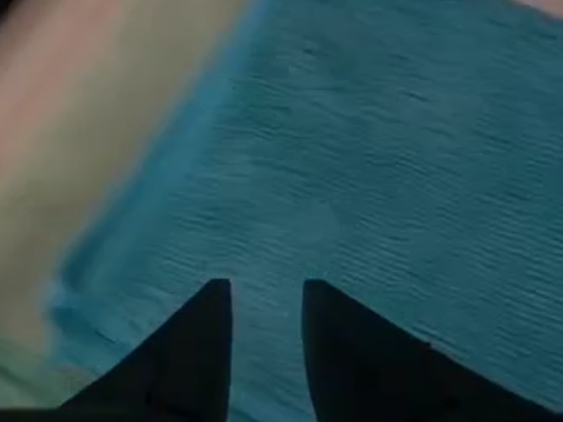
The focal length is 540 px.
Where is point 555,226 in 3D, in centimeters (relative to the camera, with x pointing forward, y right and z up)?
(14.7, 7.0, -0.4)

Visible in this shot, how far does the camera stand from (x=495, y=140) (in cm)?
15.6

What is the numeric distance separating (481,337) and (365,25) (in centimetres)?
9.4

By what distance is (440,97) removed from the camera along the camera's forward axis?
6.30 inches

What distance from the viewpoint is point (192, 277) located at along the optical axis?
13.4 cm

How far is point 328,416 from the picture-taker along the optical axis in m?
0.089

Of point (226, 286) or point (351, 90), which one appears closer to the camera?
point (226, 286)

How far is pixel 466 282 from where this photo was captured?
0.140 meters

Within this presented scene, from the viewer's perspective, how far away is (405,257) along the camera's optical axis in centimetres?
14.2

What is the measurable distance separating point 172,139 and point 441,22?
8.9 cm

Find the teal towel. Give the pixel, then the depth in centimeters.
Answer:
(441, 162), 15.3 centimeters

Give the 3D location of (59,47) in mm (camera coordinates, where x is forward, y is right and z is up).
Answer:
(219, -93, 69)

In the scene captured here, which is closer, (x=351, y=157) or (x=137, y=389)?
(x=137, y=389)

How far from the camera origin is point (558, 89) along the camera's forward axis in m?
0.162

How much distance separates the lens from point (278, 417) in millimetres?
122

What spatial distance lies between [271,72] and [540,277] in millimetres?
89

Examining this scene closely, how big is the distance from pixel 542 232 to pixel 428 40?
0.210 feet
